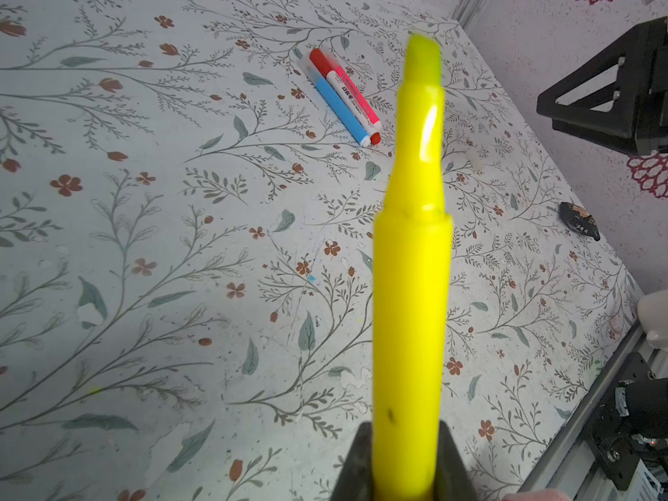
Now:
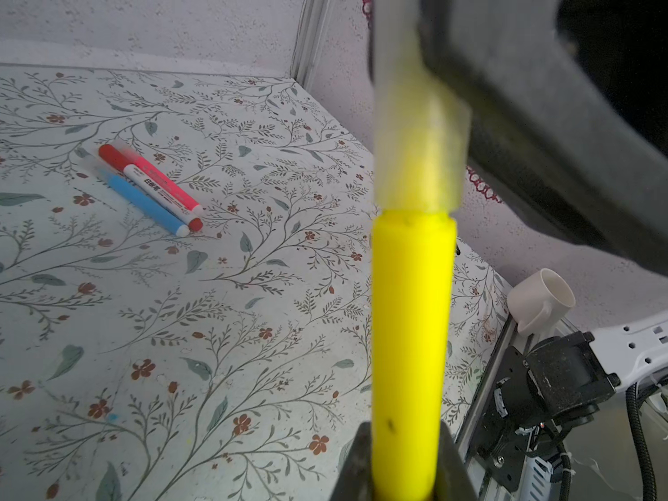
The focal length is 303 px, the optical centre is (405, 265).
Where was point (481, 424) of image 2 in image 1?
[598, 413]
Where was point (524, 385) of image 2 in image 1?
[661, 386]
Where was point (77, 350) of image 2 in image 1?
[291, 216]
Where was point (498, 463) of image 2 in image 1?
[612, 456]
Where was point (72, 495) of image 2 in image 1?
[283, 326]
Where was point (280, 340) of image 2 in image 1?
hidden
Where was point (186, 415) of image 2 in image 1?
[359, 298]
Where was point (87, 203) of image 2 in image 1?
[300, 97]
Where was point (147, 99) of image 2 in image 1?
[343, 15]
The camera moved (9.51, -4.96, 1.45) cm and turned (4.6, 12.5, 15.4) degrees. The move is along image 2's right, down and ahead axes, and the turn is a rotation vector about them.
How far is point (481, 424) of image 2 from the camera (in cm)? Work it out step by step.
Match in image 1: (598, 413)
Lens distortion: small, but non-square pixels can throw off triangulation
Depth by eye ≈ 38.7 cm
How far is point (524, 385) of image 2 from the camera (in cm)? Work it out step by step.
Match in image 1: (661, 386)
Lens distortion: small, but non-square pixels can throw off triangulation
Depth by eye ≈ 39.1 cm
